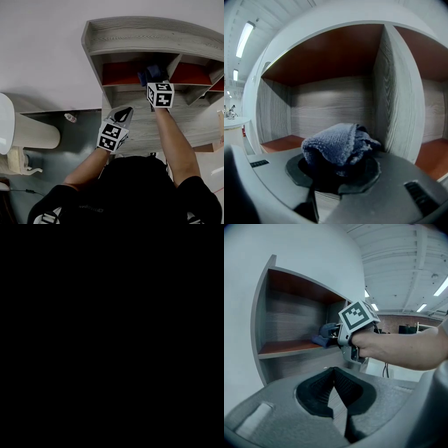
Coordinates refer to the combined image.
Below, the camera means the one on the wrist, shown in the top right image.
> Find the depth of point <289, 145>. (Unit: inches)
6.3 inches
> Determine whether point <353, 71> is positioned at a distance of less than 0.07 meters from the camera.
no
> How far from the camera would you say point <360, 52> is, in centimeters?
9.2 centimeters
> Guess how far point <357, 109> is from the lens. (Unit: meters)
0.176 meters
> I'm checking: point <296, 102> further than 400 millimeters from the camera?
no
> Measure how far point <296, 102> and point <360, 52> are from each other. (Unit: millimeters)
259 millimeters
